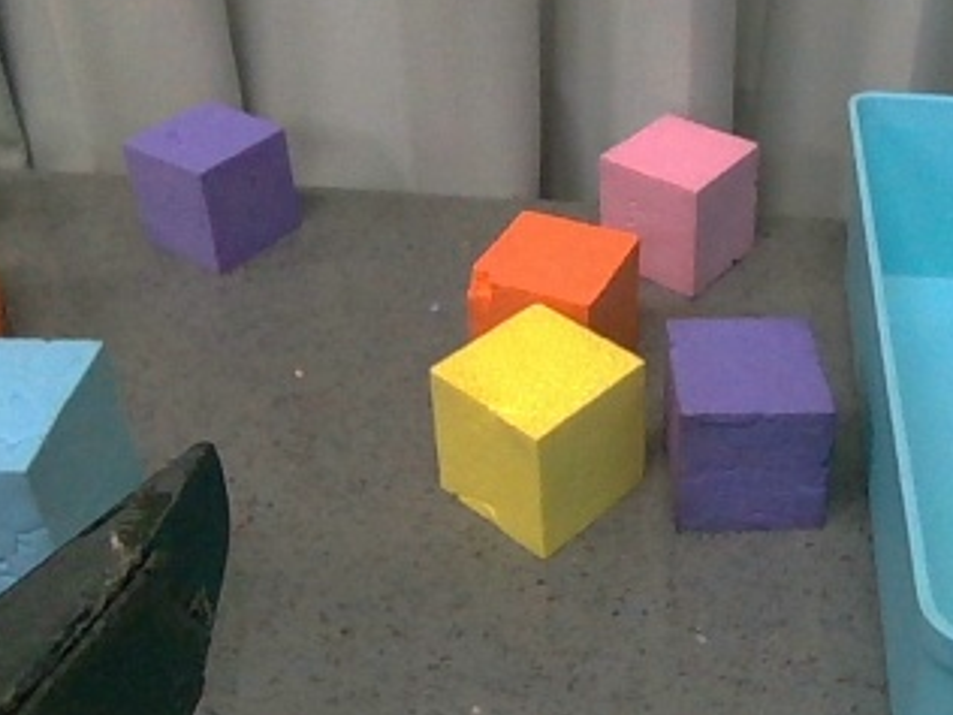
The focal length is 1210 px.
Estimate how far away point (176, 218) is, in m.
0.624
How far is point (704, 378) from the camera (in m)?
0.451
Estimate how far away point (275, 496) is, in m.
0.484
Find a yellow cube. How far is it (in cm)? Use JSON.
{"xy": [541, 402], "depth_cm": 44.0}
